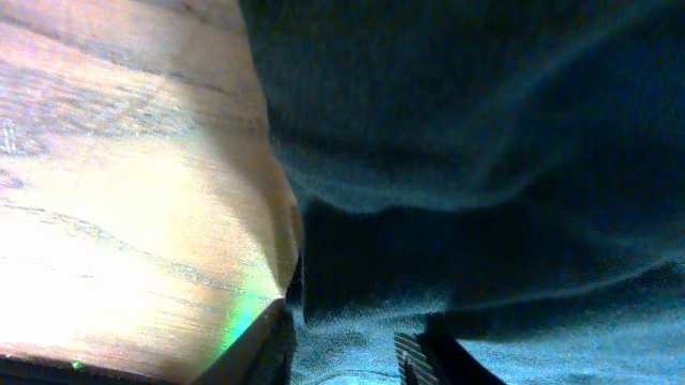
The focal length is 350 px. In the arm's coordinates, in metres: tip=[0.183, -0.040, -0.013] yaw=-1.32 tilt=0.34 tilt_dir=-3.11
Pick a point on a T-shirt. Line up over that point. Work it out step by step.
T-shirt: at (476, 118)
Spot straight below the gripper: (341, 315)
Error right in the image ≈ 0.019 m
Error up in the image ≈ 0.064 m
Image right, in the arm's axes = (cos(yaw), sin(yaw)) = (cos(-1.32), sin(-1.32)) = (0.248, -0.969)
Image up, in the arm's axes = (-sin(yaw), cos(yaw)) = (0.969, 0.248)
Move = error right × image right + error up × image up = 0.019 × (0.248, -0.969) + 0.064 × (0.969, 0.248) = (0.067, -0.003) m
Target = tip + move = (0.183, -0.040) + (0.067, -0.003) = (0.250, -0.043) m
Length of the move = √(0.067² + (-0.003)²) = 0.067 m
Lined up to begin with (within 0.02 m)? 0.067 ≥ 0.02, so no
